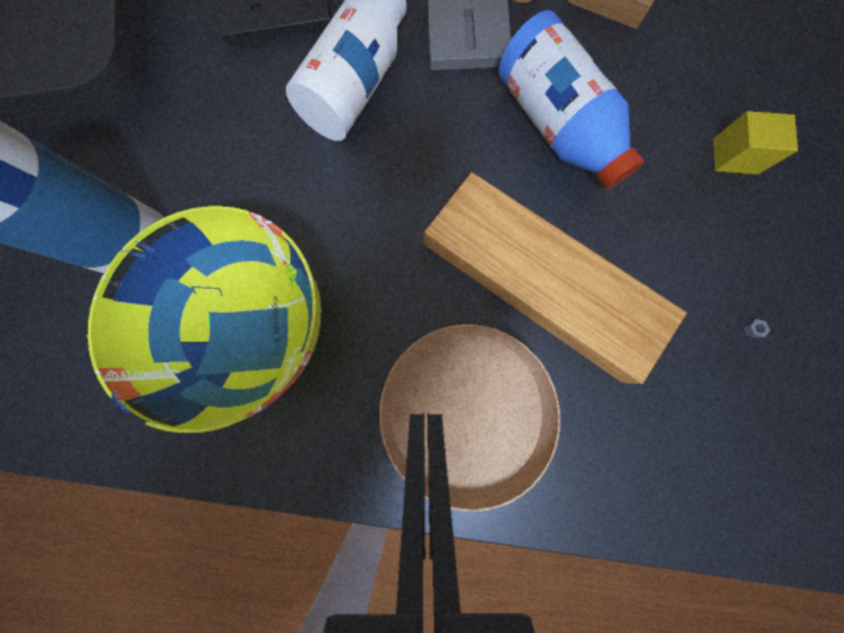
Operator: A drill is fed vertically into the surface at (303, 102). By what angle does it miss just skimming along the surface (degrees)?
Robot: 0 deg
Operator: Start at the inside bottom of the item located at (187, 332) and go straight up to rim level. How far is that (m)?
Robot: 0.064 m
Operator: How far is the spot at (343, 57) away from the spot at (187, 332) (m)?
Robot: 0.250 m
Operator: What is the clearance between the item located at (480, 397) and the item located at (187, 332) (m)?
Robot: 0.056 m
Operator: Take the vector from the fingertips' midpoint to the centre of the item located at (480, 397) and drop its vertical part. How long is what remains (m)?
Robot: 0.032 m
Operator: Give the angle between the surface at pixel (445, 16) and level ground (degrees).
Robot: 0 deg
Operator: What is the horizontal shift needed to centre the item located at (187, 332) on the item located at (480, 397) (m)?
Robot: 0.185 m
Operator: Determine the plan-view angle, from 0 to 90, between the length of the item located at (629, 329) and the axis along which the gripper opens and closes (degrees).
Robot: 37 deg
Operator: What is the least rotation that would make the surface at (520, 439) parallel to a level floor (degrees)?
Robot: 0 deg
